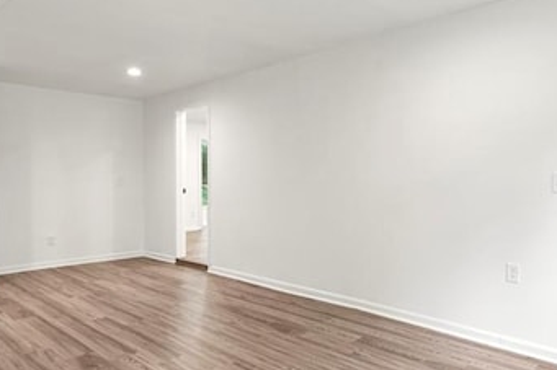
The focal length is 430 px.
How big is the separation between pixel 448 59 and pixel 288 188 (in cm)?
209

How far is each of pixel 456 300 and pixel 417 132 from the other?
4.42 ft

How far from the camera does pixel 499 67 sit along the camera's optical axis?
113 inches

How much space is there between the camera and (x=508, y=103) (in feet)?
9.29

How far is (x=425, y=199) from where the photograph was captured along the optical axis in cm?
334

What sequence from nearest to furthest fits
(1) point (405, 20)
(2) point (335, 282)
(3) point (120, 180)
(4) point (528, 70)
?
(4) point (528, 70)
(1) point (405, 20)
(2) point (335, 282)
(3) point (120, 180)

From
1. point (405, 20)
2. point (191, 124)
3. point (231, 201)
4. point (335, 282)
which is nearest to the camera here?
point (405, 20)

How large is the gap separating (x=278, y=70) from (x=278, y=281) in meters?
2.29

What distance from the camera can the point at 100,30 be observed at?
146 inches

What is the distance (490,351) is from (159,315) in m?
2.74

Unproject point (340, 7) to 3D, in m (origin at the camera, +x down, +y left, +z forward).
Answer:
(-1.31, -0.47, 3.09)

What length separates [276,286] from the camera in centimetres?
469

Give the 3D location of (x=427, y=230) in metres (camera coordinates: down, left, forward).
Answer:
(0.36, -1.21, 3.33)

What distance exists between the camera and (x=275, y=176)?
4.71 m

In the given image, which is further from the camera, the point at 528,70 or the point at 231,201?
the point at 231,201

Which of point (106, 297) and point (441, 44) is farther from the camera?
point (106, 297)

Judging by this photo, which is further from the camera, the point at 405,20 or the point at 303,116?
the point at 303,116

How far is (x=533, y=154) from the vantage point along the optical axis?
2713 mm

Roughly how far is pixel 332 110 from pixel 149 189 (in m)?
3.80

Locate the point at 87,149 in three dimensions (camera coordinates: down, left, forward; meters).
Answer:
(-0.53, 2.71, 6.47)

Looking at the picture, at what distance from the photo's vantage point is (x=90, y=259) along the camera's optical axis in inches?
255

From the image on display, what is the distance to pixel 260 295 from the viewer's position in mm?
4484

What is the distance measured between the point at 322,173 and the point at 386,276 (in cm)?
117
